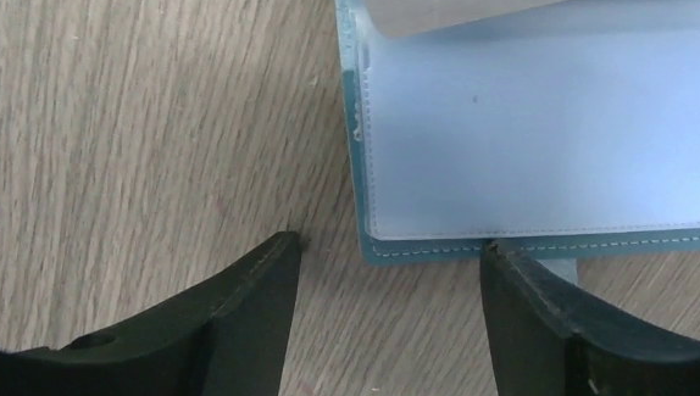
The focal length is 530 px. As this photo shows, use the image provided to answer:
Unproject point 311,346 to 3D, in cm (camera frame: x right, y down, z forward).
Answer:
(-1.2, 4.7, 17.1)

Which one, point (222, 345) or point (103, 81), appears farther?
point (103, 81)

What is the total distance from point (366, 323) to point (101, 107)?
9.6cm

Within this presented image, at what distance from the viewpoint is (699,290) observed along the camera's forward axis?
0.157 meters

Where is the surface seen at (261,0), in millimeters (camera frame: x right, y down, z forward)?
(-20, -46, 123)

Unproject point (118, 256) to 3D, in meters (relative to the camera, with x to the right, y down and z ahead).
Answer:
(-0.066, 0.017, 0.158)

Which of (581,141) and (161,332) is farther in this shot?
(581,141)

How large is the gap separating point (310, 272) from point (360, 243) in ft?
0.077

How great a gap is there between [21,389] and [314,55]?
0.319 feet

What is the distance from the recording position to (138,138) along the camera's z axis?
0.459 ft

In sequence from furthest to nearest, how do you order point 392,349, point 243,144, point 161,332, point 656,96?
point 392,349
point 243,144
point 656,96
point 161,332

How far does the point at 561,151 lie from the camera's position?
0.126m

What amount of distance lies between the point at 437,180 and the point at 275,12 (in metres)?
0.056

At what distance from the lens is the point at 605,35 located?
11.2 cm

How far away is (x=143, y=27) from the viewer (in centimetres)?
12.7

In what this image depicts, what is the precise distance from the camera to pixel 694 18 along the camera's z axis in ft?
0.357

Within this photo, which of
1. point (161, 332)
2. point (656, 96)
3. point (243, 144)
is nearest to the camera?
point (161, 332)

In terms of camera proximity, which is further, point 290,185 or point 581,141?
point 290,185

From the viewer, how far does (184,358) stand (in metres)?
0.073

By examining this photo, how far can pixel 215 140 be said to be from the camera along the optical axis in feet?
0.458

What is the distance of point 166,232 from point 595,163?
0.117 m

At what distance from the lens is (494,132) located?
0.408ft

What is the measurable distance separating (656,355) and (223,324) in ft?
0.207
